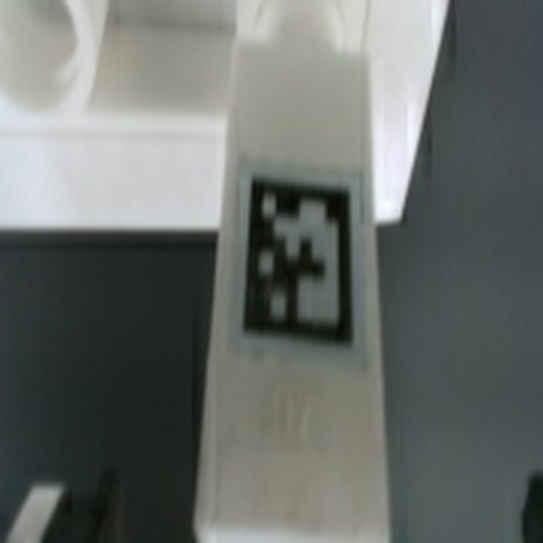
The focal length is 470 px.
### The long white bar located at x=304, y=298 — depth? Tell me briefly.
The depth is 9.4 cm.

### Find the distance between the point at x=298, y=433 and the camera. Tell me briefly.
Somewhere near 8.6 cm.

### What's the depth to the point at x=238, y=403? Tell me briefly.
It's about 8.7 cm away.

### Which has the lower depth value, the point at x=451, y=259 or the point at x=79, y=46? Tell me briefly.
I'd say the point at x=79, y=46.

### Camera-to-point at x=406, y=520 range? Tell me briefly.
Roughly 30.7 cm from the viewpoint.

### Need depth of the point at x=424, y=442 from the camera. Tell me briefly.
Approximately 26.7 cm.

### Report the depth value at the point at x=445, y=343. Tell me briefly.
Maybe 22.9 cm.

